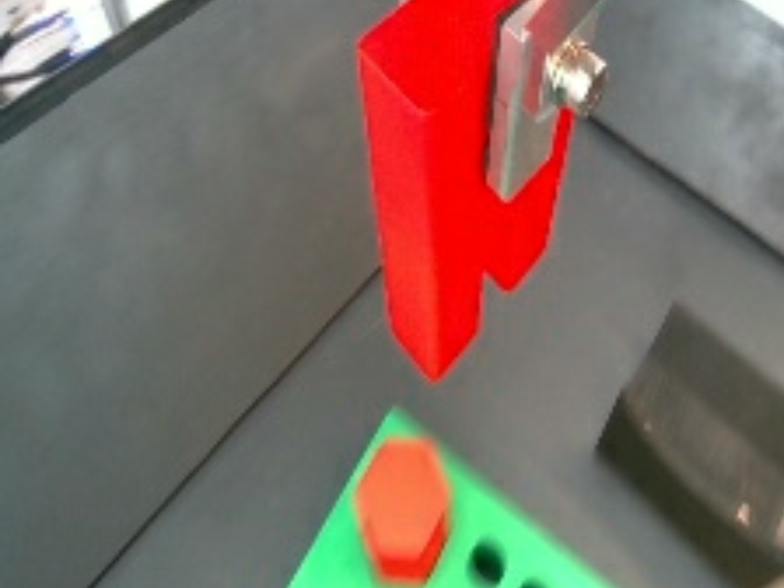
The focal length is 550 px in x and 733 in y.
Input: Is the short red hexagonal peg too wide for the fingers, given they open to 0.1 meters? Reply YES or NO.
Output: NO
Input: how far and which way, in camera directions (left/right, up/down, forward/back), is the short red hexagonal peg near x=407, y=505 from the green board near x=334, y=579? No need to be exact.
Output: right 0.05 meters, up 0.04 meters and back 0.03 meters
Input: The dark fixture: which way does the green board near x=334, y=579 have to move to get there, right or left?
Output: right
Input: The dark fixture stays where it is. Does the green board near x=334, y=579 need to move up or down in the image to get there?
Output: up
